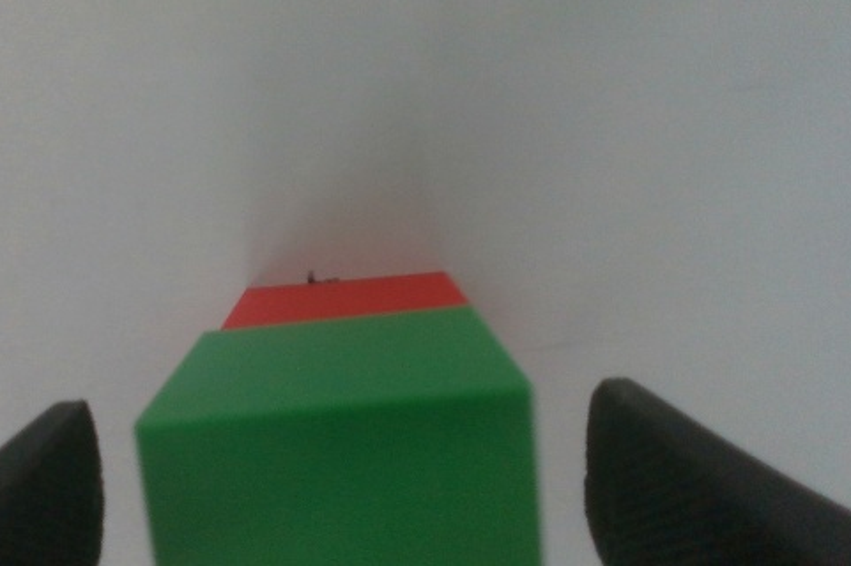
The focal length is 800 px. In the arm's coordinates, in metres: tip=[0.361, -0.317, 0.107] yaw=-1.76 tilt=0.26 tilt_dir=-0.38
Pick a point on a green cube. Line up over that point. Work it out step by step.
Green cube: pixel (344, 443)
Going straight down, the gripper lands at: (352, 455)
Gap right in the picture ≈ -0.003 m
Gap up in the picture ≈ 0.009 m
Picture right, in the arm's axes = (cos(yaw), sin(yaw)) = (cos(-1.76), sin(-1.76)) = (-0.188, -0.982)
Picture up, in the arm's axes = (-sin(yaw), cos(yaw)) = (0.982, -0.188)
Move = gap right · picture right + gap up · picture up = -0.003 · (-0.188, -0.982) + 0.009 · (0.982, -0.188) = (0.009, 0.001) m
Goal = tip + move = (0.361, -0.317) + (0.009, 0.001) = (0.370, -0.316) m
Distance to move = √(0.009² + 0.001²) = 0.009 m
Already lined up (within 0.02 m)? 0.009 < 0.02, so yes
